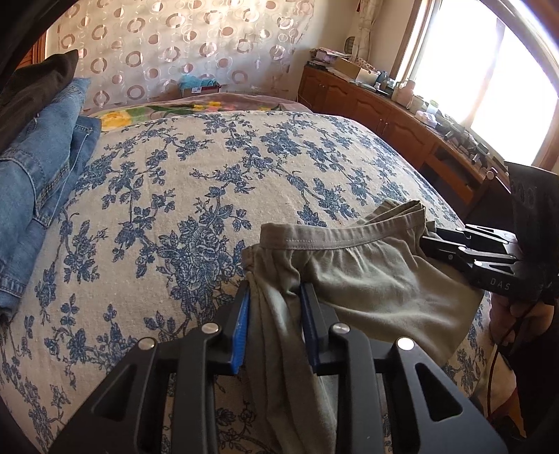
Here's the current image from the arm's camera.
> Depth reading at point (222, 51), in m? Return JSON.
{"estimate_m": 1.280}
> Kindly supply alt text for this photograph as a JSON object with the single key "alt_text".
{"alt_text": "A crumpled greyish-beige cloth on a blue floral-patterned cover, with black gripper parts in the foreground and wooden furniture by a bright window."}
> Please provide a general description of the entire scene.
The photograph shows an indoor room with a large surface covered in pale fabric bearing a dark blue floral pattern. A greyish-beige cloth lies crumpled near the black gripper in the foreground, and blue denim is visible at the left edge. In the background, wooden furniture with assorted items on top stands beside a bright window.
> Distance of point (366, 255) from the lens, in m? Return JSON.
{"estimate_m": 0.146}
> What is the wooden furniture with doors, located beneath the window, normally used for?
It is normally used for storing household belongings.
> Is the wooden cabinet at (384, 108) nearer the camera than point (315, 116) is? Return JSON.
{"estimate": false}
> In this image, is the flowered bed cover at (192, 168) over 0.33 meters away from the camera? Return JSON.
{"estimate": false}
